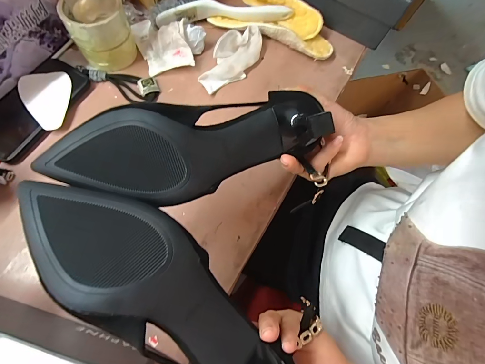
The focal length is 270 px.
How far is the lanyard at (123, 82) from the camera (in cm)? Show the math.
Endpoints: (78, 71), (158, 84)
True span: about 12.4 cm
Span in pixels = sqrt((158 - 78)^2 + (84 - 71)^2) = 81 px
Distance = focal length * true span / span in pixels = 270 * 12.4 / 81 = 41.3 cm
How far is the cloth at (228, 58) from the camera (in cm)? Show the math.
Endpoints: (257, 26), (206, 91)
True span: about 12.9 cm
Span in pixels = sqrt((257 - 206)^2 + (91 - 26)^2) = 83 px
Distance = focal length * true span / span in pixels = 270 * 12.9 / 83 = 42.0 cm
